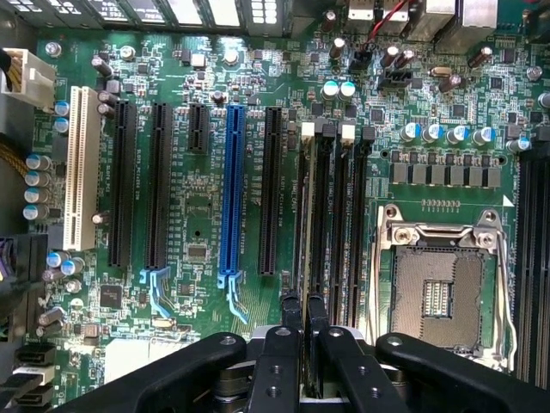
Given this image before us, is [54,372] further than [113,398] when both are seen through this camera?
Yes

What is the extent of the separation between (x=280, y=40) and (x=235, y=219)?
0.338 ft

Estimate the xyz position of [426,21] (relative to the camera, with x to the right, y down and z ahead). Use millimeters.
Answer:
(76, -95, 168)

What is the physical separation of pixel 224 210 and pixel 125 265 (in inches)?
2.46

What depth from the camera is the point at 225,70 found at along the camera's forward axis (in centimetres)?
18.9

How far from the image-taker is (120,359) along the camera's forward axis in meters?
0.180

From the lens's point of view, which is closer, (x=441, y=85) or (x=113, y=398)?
(x=113, y=398)

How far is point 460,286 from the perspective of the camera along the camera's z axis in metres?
0.186

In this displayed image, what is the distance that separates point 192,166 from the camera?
0.619ft

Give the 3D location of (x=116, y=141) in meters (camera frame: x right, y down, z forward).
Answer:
(-0.084, -0.037, 0.180)

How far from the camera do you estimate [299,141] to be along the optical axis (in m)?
0.188

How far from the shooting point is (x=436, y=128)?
18.0 cm

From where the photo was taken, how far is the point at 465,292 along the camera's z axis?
18.6 centimetres

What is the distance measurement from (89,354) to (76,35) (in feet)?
0.589

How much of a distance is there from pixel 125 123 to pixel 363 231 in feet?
0.463

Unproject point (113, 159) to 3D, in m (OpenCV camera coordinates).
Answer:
(-0.086, -0.027, 0.181)

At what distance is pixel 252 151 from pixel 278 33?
0.067 m

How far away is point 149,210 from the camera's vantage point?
18.2cm

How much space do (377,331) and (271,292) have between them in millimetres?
62

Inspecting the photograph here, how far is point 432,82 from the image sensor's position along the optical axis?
0.618 ft

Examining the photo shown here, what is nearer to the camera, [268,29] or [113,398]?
[113,398]
